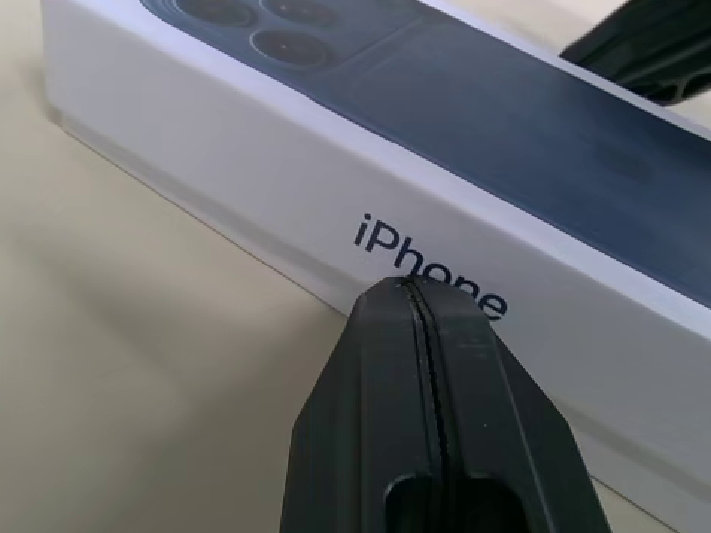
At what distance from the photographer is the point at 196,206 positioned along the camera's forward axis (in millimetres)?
119

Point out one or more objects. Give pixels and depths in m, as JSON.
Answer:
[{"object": "long side wall", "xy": [249, 167], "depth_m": 0.104}]

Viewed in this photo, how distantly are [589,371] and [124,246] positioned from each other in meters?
0.086

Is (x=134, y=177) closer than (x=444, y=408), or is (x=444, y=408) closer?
(x=444, y=408)

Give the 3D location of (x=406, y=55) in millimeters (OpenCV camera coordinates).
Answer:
(11, -47, 128)

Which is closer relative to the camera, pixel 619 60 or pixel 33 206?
pixel 33 206

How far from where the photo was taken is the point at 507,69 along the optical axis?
5.57 inches

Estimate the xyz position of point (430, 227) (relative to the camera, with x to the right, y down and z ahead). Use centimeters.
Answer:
(1.2, -0.6, 9.3)

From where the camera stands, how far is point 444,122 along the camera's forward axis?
106 mm

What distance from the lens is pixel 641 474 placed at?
0.103 metres

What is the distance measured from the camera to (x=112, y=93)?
0.113 metres

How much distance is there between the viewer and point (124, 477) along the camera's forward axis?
0.083m

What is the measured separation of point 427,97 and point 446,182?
2.9cm

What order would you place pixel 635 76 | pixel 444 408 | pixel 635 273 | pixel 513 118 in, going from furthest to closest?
pixel 635 76 > pixel 513 118 > pixel 635 273 > pixel 444 408

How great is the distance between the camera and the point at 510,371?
71mm

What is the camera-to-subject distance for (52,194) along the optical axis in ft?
0.378

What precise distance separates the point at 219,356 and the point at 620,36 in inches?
5.77
